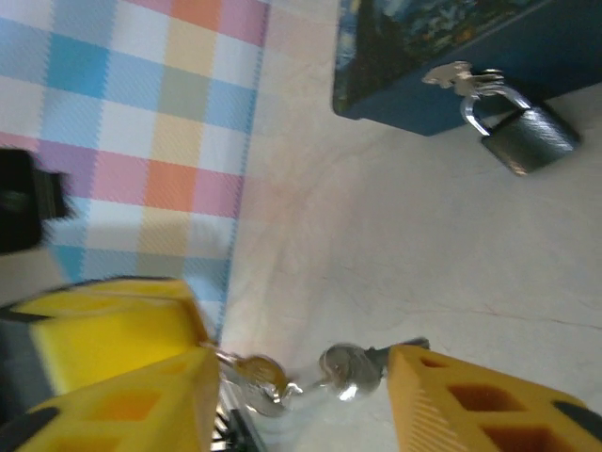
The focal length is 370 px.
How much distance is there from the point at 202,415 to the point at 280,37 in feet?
2.017

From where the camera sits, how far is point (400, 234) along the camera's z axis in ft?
0.903

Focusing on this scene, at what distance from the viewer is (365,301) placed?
0.304 meters

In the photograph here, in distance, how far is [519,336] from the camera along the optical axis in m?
0.185

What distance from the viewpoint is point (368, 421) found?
11.12 inches

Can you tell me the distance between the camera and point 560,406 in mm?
61

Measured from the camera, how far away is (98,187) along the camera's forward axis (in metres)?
0.654

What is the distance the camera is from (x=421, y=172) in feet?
0.859

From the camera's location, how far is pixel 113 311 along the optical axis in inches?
3.98

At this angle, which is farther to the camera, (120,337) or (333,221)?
(333,221)

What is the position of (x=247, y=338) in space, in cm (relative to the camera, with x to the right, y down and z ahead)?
(-7.4, 16.8, 55.9)

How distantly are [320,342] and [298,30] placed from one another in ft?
1.384

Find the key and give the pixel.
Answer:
(252, 373)

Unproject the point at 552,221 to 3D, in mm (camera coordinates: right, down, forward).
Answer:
(124, -3, 177)

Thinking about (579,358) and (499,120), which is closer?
(579,358)

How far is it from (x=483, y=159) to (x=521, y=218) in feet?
0.144

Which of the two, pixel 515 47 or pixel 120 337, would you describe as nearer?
pixel 120 337

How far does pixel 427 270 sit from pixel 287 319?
9.07 inches
